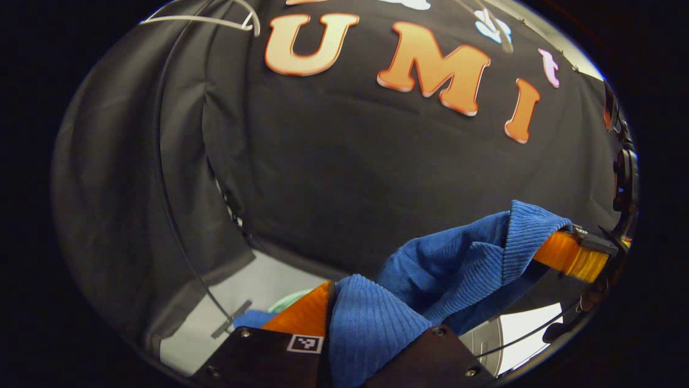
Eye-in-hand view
<question>If I'm looking through this camera, how far away is point (371, 78) in m?</question>
<answer>0.496</answer>
<question>Work out how far point (269, 110) is from the camera's viewpoint. Answer in m.</question>
<answer>0.603</answer>
<question>I need to know: is point (350, 212) over 2 metres from the camera? True or false?</question>
<answer>False.</answer>
<question>What depth does the camera see point (346, 219) at in m?</question>
<answer>0.790</answer>
<question>What is the distance between point (350, 212) and point (199, 306), measured point to point in m?</question>
<answer>0.862</answer>
<question>Compute the depth of point (199, 306) in camera coordinates. Answer in m.</question>
<answer>0.559</answer>
